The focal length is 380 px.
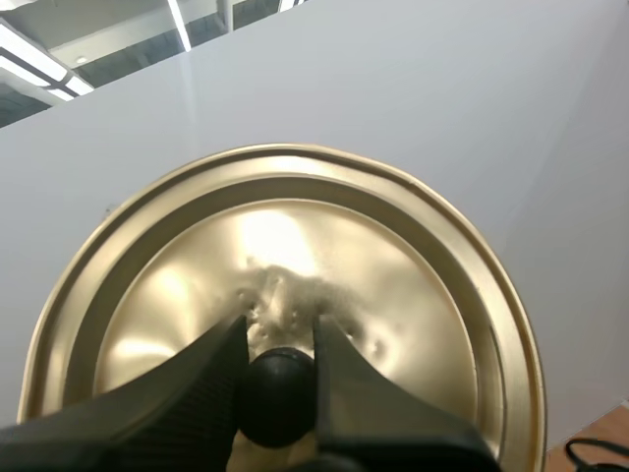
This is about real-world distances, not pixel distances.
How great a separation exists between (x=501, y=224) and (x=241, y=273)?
51.4 cm

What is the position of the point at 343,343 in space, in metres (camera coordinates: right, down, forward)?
(0.006, 0.028, 0.100)

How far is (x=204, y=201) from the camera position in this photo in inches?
5.42

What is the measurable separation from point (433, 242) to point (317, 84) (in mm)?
401

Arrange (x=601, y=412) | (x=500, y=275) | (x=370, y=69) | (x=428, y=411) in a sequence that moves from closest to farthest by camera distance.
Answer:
(x=428, y=411), (x=500, y=275), (x=370, y=69), (x=601, y=412)

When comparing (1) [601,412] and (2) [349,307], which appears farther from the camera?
(1) [601,412]

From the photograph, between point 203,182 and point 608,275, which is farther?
point 608,275

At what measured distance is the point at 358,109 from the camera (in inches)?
19.56

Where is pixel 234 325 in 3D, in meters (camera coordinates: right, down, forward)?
(-0.026, 0.027, 0.113)

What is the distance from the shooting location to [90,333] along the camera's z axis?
0.131 metres

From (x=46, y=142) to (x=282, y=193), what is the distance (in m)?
0.438

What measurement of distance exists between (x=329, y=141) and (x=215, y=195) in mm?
376

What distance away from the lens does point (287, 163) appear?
137 millimetres

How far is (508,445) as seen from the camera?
0.404ft

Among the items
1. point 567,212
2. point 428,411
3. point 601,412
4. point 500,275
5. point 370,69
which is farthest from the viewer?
point 601,412

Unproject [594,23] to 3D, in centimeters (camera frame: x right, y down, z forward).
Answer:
(39.2, -30.5, 54.5)

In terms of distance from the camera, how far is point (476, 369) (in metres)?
0.134

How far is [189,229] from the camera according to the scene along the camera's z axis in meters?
0.141

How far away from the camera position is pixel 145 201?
135 mm

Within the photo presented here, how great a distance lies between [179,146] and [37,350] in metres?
0.383

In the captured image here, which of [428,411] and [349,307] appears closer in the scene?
[428,411]

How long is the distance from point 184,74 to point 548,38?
0.500m

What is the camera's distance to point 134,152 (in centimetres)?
46.0
